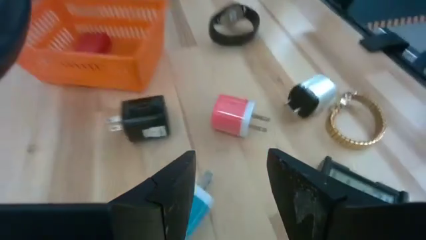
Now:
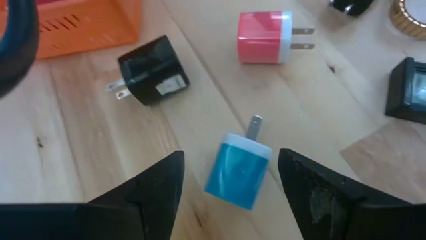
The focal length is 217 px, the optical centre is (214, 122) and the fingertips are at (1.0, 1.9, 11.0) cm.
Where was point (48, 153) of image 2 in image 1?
[34, 159]
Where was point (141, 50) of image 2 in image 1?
[141, 101]
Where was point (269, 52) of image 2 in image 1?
[234, 126]
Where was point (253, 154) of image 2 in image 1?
[200, 200]
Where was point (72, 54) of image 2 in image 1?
[86, 87]
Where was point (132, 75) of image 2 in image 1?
[129, 117]
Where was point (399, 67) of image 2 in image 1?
[322, 161]
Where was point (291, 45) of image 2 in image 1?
[250, 125]
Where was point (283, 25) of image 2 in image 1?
[246, 110]
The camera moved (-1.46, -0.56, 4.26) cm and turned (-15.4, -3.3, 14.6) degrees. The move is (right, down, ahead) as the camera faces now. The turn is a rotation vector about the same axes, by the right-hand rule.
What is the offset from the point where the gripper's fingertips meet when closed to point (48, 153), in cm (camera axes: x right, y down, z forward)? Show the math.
Same point in image 1: (34, 159)
Lens distortion: small
Without the rotation = (34, 159) rotated by (15.4, 3.3, -14.6) degrees = (66, 140)
Parallax in x = 66 − 48 = 18 px
Pixels from centre = 66 − 214 = -148 px
Depth = (focal length × move right − pixels from centre × move ahead) / parallax = (217 × (-1.46) − (-148) × 4.26) / 18 = (-316.82 − (-630.48)) / 18 = 313.66 / 18 = 17.4 cm
Right of the camera ≈ -13.5 cm
Down from the camera ≈ 2.5 cm
Offset = (right, down, depth) − fingertips = (-13.5, 2.5, 17.4) − (1.0, 1.9, 11.0) = (-14.5, 0.6, 6.4) cm
Between the fingers? no
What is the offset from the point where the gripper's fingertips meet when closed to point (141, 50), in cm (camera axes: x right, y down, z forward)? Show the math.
Same point in image 1: (141, 101)
Lens distortion: small
Without the rotation = (141, 101) rotated by (15.4, 3.3, -14.6) degrees = (141, 60)
Parallax in y = 60 − 50 = 10 px
Pixels from centre = 60 − 122 = -62 px
Depth = (focal length × move down − pixels from centre × move ahead) / parallax = (217 × (-0.56) − (-62) × 4.26) / 10 = (-121.52 − (-264.12)) / 10 = 142.6 / 10 = 14.3 cm
Right of the camera = (x − centre x) × depth / focal length = (141 − 214) × 14.3 / 217 = -4.8 cm
Down from the camera = (y − centre y) × depth / focal length = (50 − 122) × 14.3 / 217 = -4.7 cm
Offset = (right, down, depth) − fingertips = (-4.8, -4.7, 14.3) − (1.0, 1.9, 11.0) = (-5.8, -6.6, 3.3) cm
Between the fingers? no
